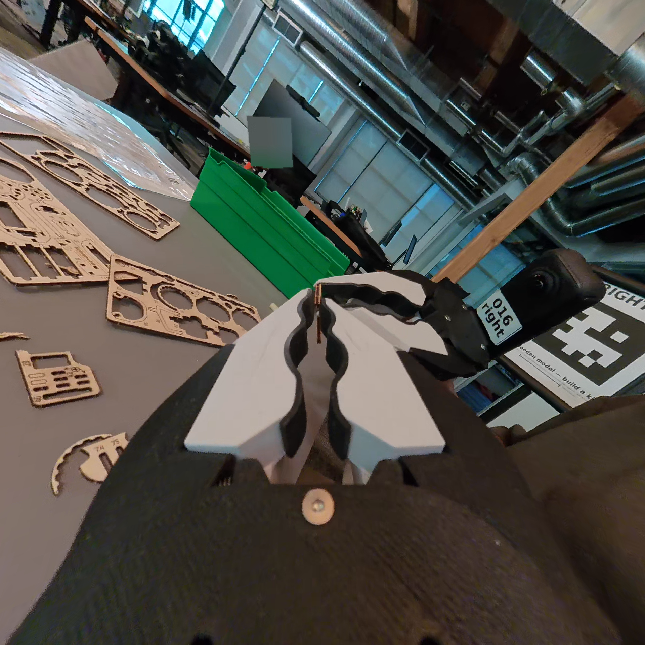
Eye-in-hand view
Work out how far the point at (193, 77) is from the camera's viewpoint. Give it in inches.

Roughly 92.8 inches.

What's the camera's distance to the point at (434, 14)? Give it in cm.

About 303.7 centimetres.

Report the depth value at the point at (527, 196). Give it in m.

I'd say 2.329 metres.

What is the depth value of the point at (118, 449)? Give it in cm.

That's 15.0 centimetres.

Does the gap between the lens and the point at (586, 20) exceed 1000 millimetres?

Yes

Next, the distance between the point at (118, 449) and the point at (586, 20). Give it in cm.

I'd say 295.4 centimetres.

